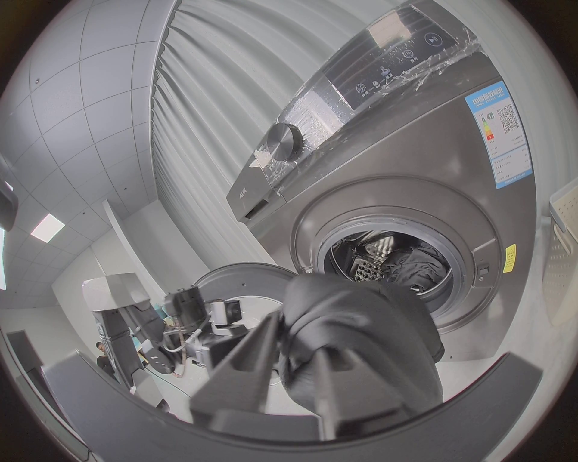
When you look at this picture and think about how far things are from the camera, which would you say is nearer, the surface at x=234, y=164 or the surface at x=252, y=139?
The surface at x=252, y=139.
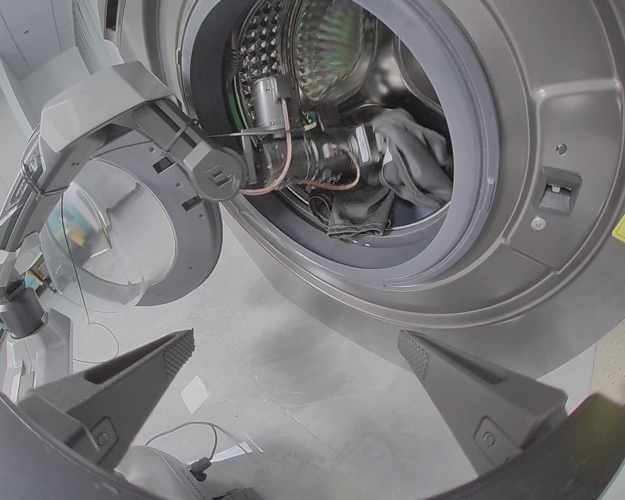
When you look at this picture and think about how far things are from the camera, which would you say is nearer, the surface at x=290, y=286 or the surface at x=147, y=41?
The surface at x=147, y=41.
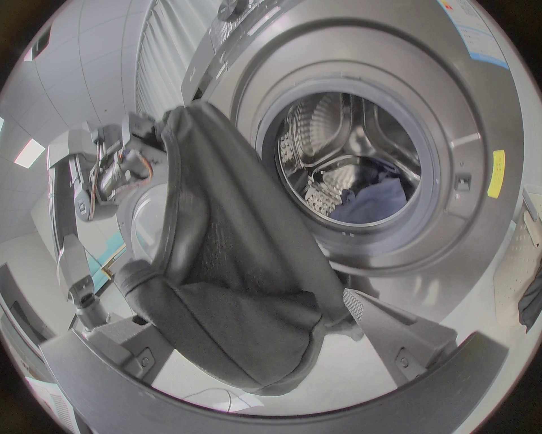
When you look at this picture and think about how far things are from the camera, which would you say is nearer, the surface at x=296, y=89 or the surface at x=322, y=229?
The surface at x=296, y=89.
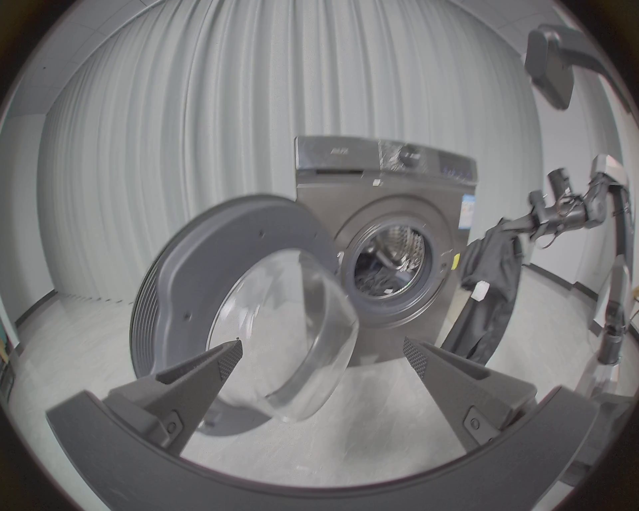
When you look at this picture and think about how far things are from the camera, which would you say is nearer, the surface at x=268, y=109 or the surface at x=214, y=291?
The surface at x=214, y=291.
